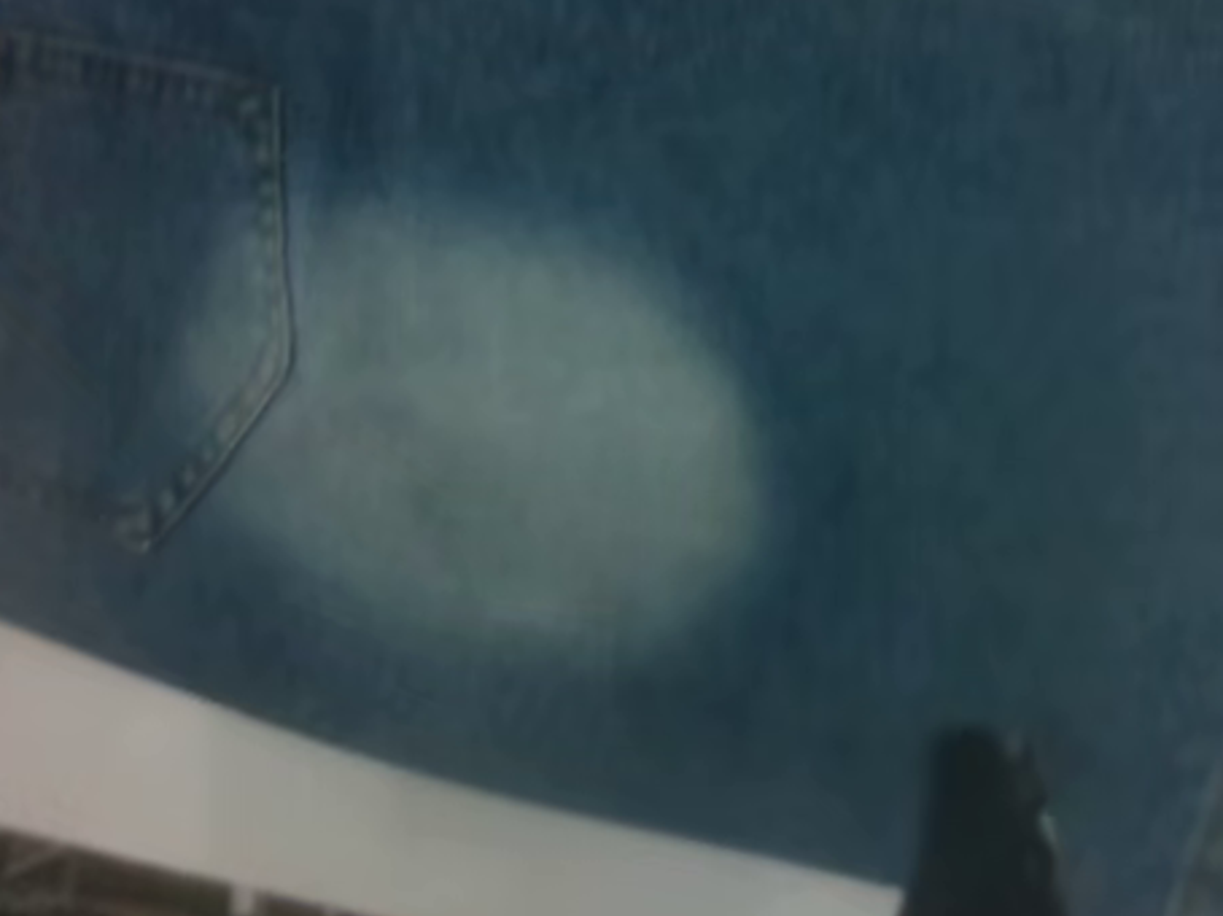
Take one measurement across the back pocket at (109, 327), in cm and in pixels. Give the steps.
Physical size: about 12.1 cm
Edge pixels: (109, 52), (109, 529)
Apparent size = 529 - 52 = 477 px
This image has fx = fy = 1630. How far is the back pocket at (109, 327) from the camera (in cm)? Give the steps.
Distance from the camera = focal length * physical size / apparent size = 1630 * 12.1 / 477 = 41.3 cm
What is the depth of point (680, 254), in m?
0.369
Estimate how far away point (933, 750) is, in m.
0.340
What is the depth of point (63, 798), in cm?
43.7
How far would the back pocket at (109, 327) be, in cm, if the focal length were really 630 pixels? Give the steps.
Distance from the camera = focal length * physical size / apparent size = 630 * 12.1 / 477 = 16.0 cm
